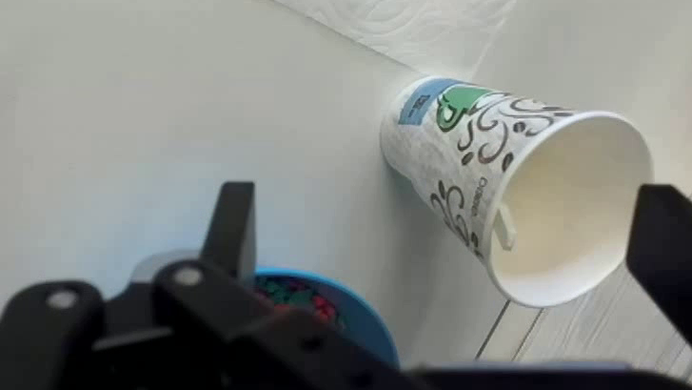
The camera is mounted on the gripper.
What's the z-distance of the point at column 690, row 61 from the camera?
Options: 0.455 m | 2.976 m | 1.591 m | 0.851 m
0.455 m
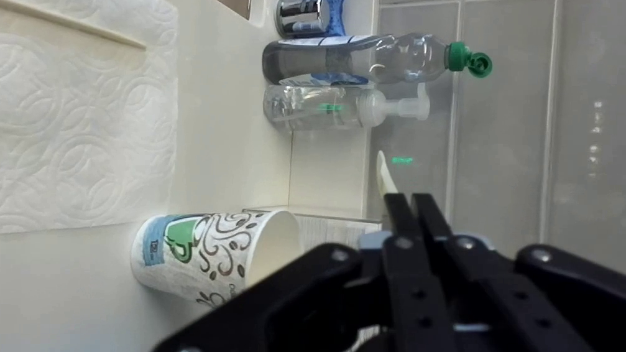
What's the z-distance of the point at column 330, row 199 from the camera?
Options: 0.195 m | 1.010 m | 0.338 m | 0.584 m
0.584 m
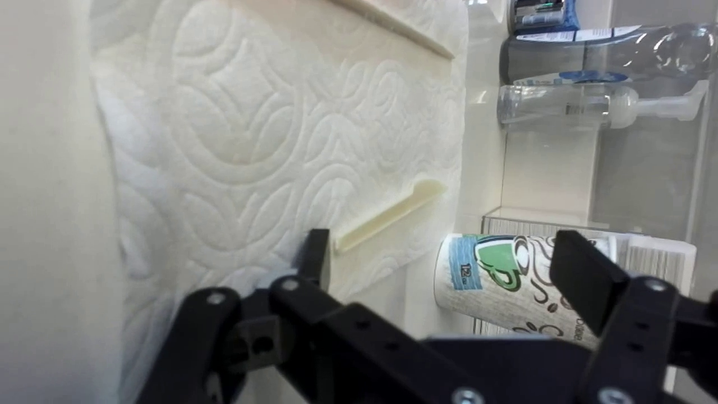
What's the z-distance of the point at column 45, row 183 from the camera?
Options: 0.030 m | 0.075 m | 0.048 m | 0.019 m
0.075 m
